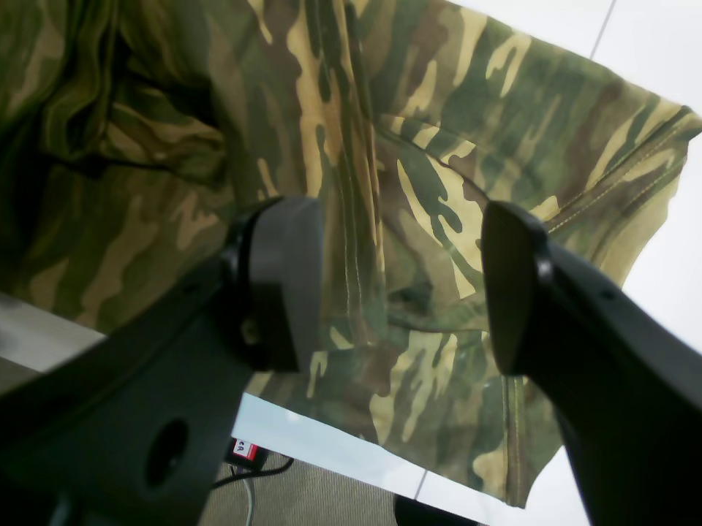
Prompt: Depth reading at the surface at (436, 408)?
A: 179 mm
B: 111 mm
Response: A

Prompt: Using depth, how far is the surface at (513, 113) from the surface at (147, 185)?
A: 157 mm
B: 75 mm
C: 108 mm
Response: A

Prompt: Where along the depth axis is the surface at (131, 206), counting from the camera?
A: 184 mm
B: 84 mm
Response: A

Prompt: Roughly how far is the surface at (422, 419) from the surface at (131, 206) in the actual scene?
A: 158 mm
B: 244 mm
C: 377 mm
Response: A

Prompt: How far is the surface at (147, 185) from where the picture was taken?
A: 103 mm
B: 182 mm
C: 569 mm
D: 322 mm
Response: B

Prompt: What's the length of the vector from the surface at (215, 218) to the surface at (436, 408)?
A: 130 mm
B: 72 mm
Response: A

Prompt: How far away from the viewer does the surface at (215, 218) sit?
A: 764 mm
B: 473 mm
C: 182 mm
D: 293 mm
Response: C

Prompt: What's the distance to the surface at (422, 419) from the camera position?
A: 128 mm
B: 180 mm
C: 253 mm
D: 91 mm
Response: B

